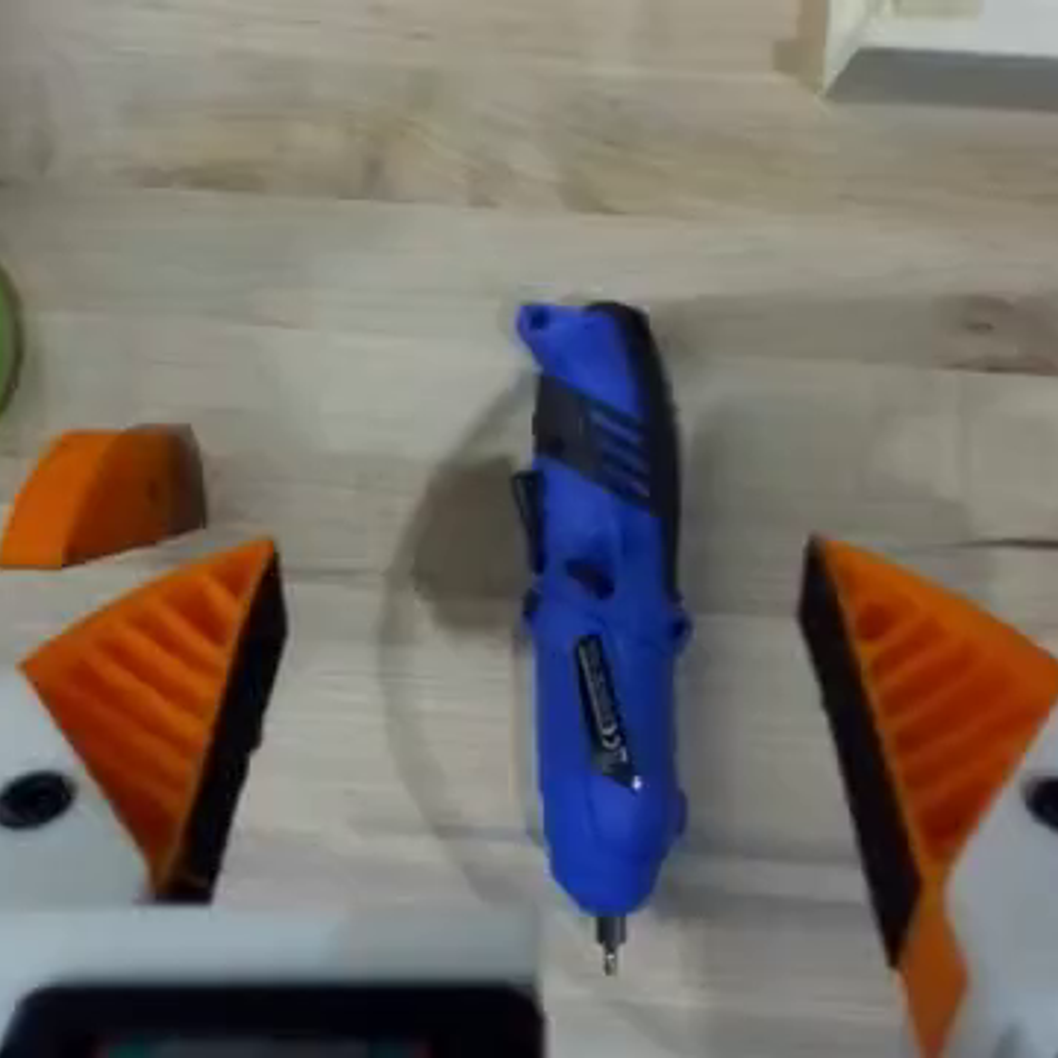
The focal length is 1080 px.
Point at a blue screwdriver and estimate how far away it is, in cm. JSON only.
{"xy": [598, 489], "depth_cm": 34.2}
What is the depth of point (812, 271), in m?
0.371
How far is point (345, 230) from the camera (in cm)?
37.7
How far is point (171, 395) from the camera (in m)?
0.384
